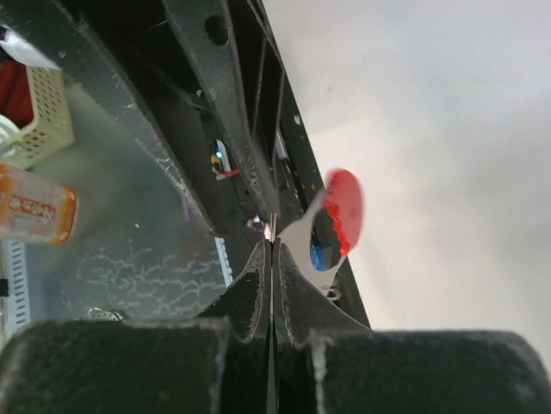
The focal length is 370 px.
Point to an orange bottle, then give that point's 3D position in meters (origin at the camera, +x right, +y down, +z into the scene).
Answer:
(6, 208), at (-0.345, 0.002, 0.472)

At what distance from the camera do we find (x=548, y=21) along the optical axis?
45.4cm

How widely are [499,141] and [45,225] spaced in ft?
2.015

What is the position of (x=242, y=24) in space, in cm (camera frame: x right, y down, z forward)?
(-1.4, -7.5, 15.3)

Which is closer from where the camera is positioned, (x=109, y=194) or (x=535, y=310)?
(x=535, y=310)

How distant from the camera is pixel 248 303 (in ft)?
0.278

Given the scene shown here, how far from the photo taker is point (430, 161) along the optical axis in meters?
0.462

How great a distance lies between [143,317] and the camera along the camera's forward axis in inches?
20.40

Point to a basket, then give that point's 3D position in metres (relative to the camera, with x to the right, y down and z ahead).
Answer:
[46,113], at (-0.358, -0.146, 0.577)

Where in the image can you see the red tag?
(344, 206)

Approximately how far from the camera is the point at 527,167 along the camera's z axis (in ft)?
1.404

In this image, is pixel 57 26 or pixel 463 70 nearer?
pixel 57 26

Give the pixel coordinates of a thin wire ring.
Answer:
[273, 231]

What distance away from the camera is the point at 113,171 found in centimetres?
59.0

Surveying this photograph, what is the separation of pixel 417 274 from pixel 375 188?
11.7cm

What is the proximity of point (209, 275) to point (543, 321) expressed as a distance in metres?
0.394

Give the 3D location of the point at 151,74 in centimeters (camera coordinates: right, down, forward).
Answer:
(-5.2, -5.5, 15.4)

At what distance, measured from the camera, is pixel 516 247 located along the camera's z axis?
414 mm

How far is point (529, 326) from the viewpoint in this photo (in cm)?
39.5

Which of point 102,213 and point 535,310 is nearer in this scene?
point 535,310

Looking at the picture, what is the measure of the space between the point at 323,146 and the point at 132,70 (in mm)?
389
